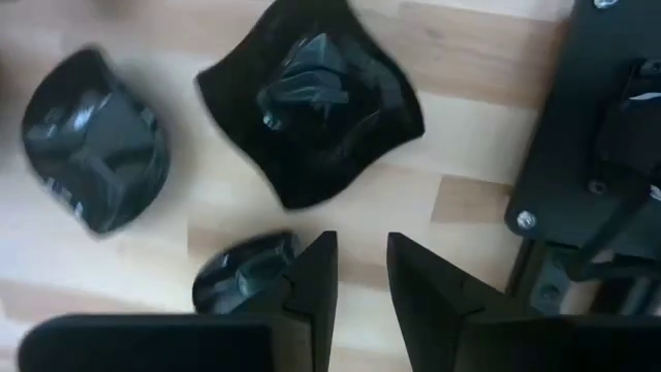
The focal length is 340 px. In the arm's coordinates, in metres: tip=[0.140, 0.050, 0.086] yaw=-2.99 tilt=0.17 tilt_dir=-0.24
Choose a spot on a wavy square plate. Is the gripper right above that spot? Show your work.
Wavy square plate: pixel (314, 98)
Spot straight below the gripper: (374, 174)
Gap right in the picture: about -0.029 m
Gap up in the picture: about 0.043 m
Picture right, in the arm's axes = (cos(yaw), sin(yaw)) = (cos(-2.99), sin(-2.99)) = (-0.989, -0.151)
Picture up, in the arm's axes = (-sin(yaw), cos(yaw)) = (0.151, -0.989)
Move = gap right * picture right + gap up * picture up = -0.029 * (-0.989, -0.151) + 0.043 * (0.151, -0.989) = (0.035, -0.038) m
Goal = tip + move = (0.140, 0.050) + (0.035, -0.038) = (0.175, 0.012) m
Distance to move = sqrt(0.035^2 + (-0.038)^2) = 0.052 m
Lined up (within 0.02 m)? 0.052 >= 0.02, so no
